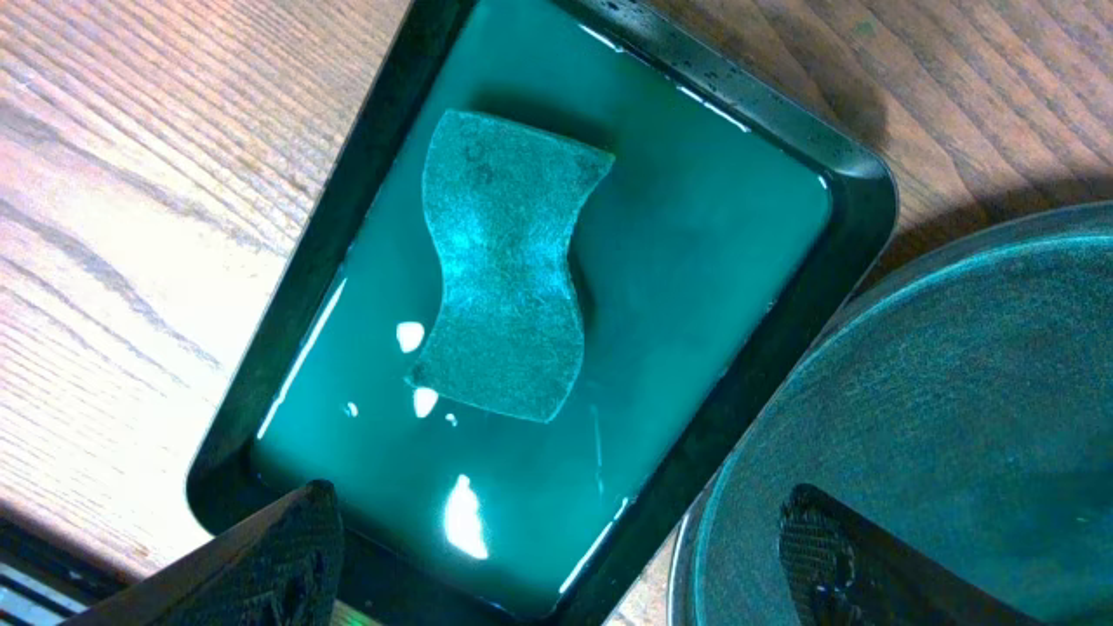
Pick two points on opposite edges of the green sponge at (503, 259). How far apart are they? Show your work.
True span ≈ 11.3 cm
Opposite edges: (481, 407), (524, 125)
Apparent span = √((524 - 481)² + (407 - 125)²) = 285 px
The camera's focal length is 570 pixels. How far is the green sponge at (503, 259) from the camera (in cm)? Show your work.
Distance = focal length · true span / apparent span = 570 · 11.3 / 285 = 22.6 cm
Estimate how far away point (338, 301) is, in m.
0.255
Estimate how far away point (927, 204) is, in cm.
23.9
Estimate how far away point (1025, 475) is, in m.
0.263
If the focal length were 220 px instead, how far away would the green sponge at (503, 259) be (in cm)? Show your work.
Distance = focal length · true span / apparent span = 220 · 11.3 / 285 = 8.7 cm
